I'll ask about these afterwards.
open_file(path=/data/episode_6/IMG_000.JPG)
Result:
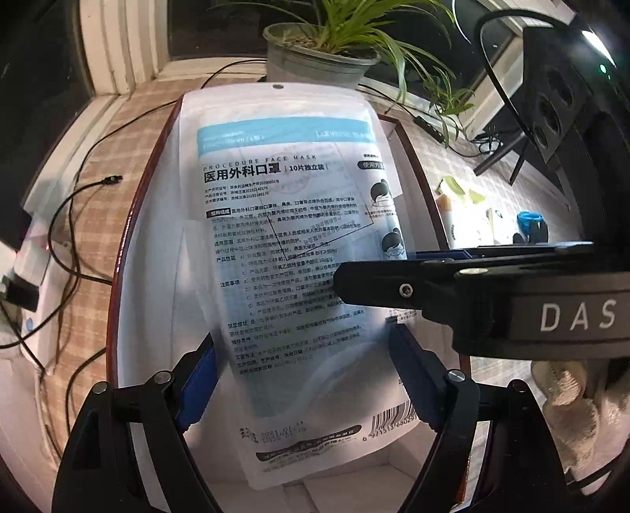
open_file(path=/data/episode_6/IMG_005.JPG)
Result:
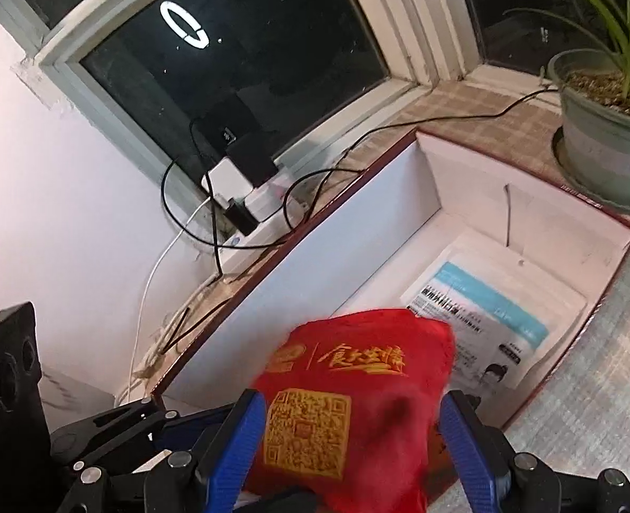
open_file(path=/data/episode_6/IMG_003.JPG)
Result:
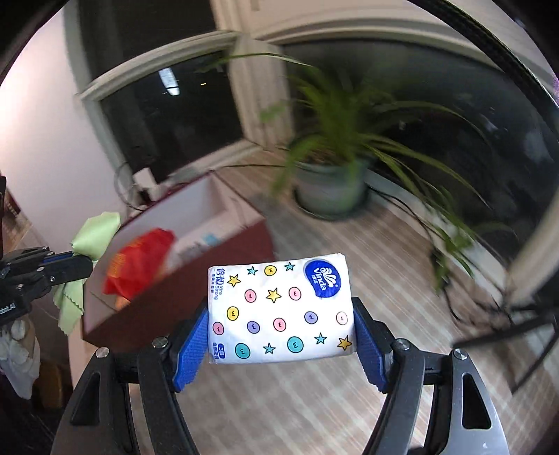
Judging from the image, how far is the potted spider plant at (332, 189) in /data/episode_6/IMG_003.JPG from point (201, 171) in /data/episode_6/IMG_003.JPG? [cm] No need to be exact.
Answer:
roughly 41 cm
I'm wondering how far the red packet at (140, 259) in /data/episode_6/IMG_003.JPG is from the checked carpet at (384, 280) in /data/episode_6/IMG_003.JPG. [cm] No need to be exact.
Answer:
roughly 35 cm
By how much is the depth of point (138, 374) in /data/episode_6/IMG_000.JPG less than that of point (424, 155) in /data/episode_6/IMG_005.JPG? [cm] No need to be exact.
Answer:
17 cm
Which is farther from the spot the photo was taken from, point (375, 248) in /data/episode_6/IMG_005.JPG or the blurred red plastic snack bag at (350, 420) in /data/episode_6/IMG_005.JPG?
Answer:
point (375, 248) in /data/episode_6/IMG_005.JPG
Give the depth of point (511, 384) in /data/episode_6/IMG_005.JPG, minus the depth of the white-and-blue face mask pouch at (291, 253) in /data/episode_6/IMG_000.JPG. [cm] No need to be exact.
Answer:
7 cm
